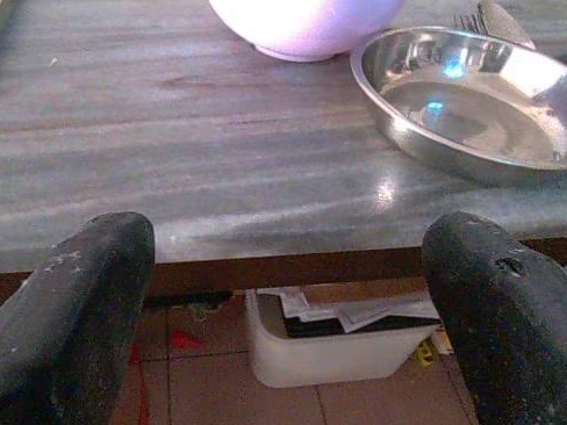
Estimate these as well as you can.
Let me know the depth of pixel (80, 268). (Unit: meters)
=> ~0.07 m
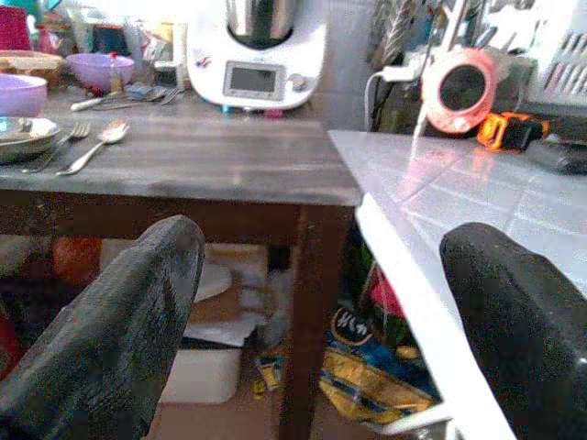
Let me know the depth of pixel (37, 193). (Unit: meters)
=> ~0.42 m
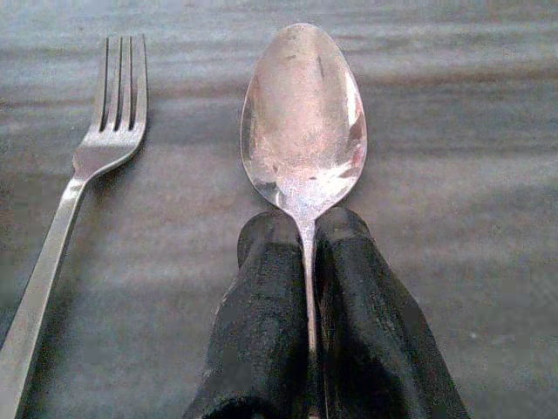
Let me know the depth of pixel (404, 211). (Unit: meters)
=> ~0.10 m
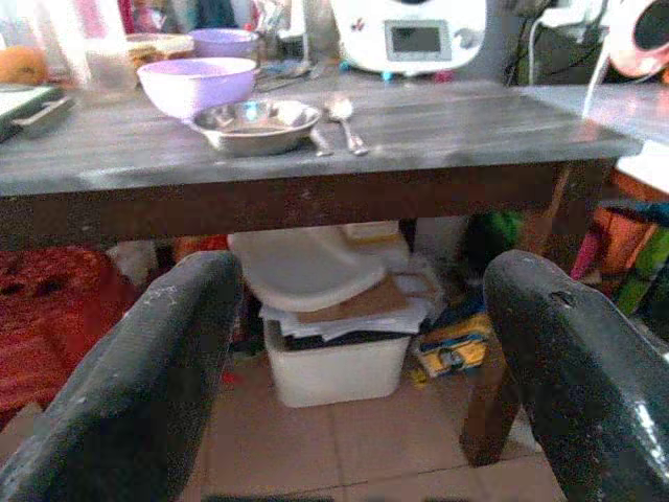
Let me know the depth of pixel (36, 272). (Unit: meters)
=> ~0.65 m
